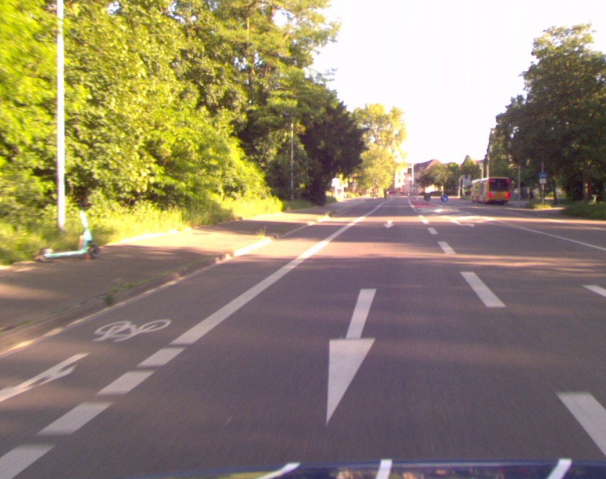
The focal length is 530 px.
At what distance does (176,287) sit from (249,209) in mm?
17954

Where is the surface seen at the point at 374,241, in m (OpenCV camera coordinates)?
(2.44, 0.06, 17.00)

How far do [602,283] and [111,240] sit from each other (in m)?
12.3

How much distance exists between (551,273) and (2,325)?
8939 millimetres

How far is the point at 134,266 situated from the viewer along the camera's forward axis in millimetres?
12270

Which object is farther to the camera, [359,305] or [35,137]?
[35,137]

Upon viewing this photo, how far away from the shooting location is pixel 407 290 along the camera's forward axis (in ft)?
28.8

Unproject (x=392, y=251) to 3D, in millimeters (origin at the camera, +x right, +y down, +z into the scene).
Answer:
(2515, 325, 14149)

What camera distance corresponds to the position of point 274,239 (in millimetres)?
18358

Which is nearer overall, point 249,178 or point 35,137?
point 35,137

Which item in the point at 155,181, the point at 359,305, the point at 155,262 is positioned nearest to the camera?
the point at 359,305

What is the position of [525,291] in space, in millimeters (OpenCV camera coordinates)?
(3662, 845, 8217)

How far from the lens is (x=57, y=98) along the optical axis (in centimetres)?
1381

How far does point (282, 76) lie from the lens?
3776 centimetres

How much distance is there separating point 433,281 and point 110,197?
48.1 feet

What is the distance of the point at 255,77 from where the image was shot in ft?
126

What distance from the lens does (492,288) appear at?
28.1 feet

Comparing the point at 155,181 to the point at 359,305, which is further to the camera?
the point at 155,181

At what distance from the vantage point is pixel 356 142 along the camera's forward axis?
47639 millimetres

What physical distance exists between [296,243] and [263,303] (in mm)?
8749

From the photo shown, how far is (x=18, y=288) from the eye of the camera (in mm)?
9788

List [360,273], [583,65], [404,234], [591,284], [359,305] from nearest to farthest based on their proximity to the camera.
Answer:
[359,305] < [591,284] < [360,273] < [404,234] < [583,65]

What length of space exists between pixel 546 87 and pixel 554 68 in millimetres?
3015
